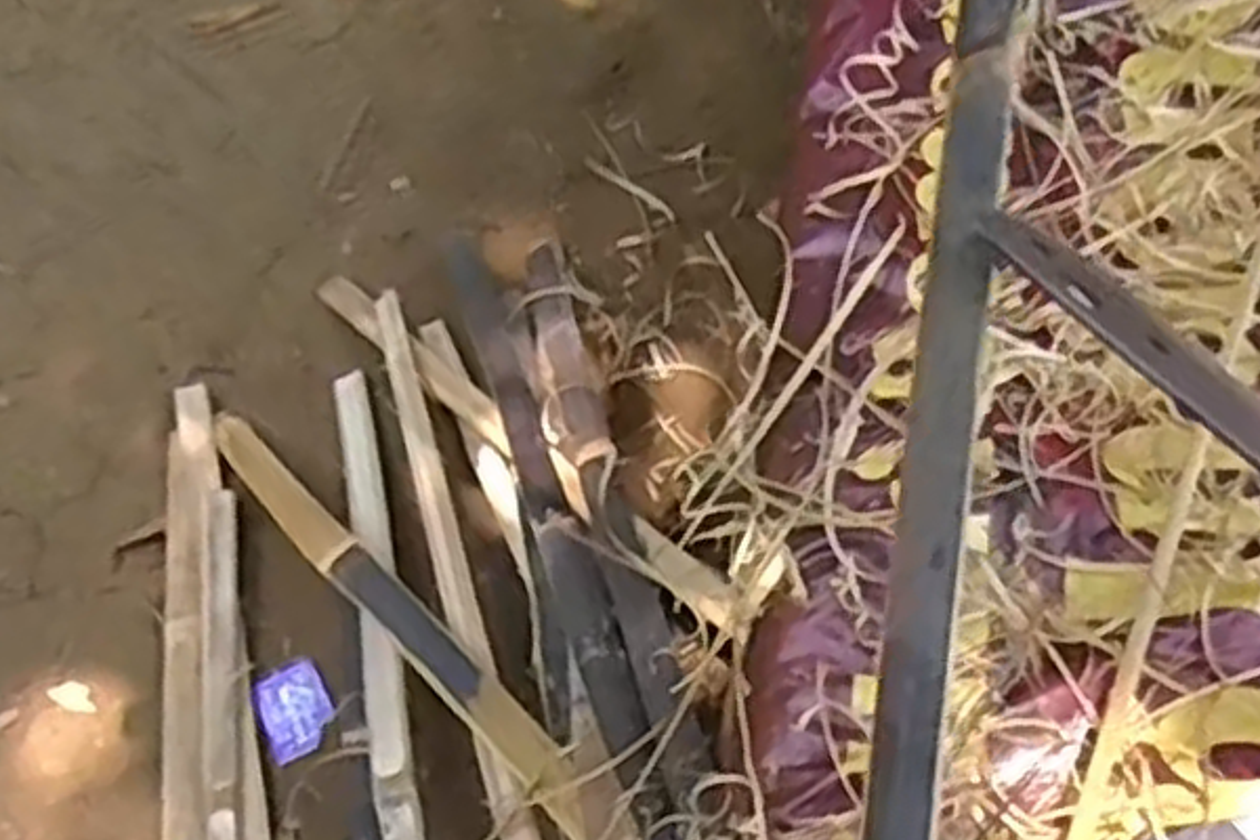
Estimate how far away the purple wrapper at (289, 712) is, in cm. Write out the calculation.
Endpoints: (275, 669), (309, 755)
Physical size ≈ 8.0 cm
Size in pixels = √((309 - 275)² + (755 - 669)²) = 92 px
Focal length ≈ 1330 px
Distance = focal length × physical size / size in pixels = 1330 × 8.0 / 92 = 115.7 cm
